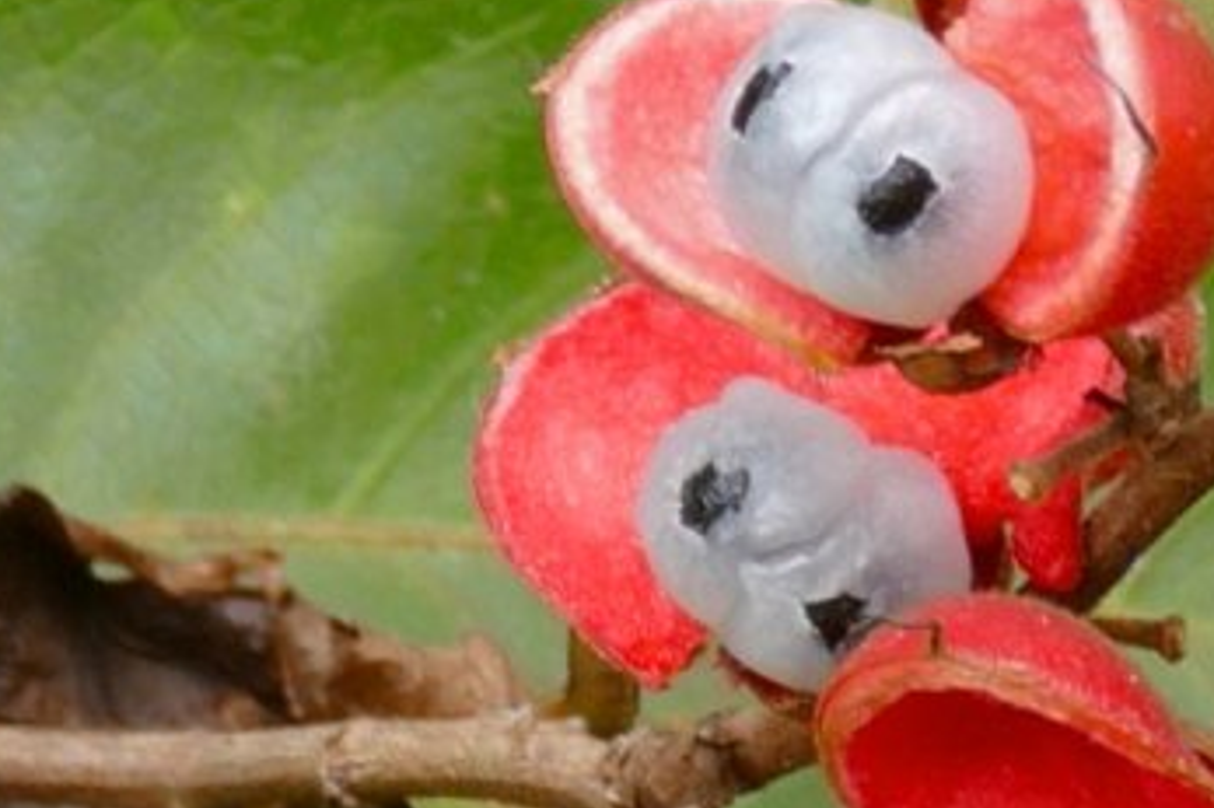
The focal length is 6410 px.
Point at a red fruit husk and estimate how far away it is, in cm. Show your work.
Position in the image: (676, 369)
Endpoints: (474, 473), (1194, 362)
Apparent size = √((1194 - 474)² + (473 - 362)²) = 729 px
True size ≈ 2.2 cm
Depth = focal length · true size / apparent size = 6410 · 2.2 / 729 = 19.3 cm
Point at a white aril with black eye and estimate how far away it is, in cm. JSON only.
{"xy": [792, 529], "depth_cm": 18.4}
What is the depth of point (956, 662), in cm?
18.1
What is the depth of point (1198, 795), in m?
0.185
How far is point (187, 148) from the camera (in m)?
0.245
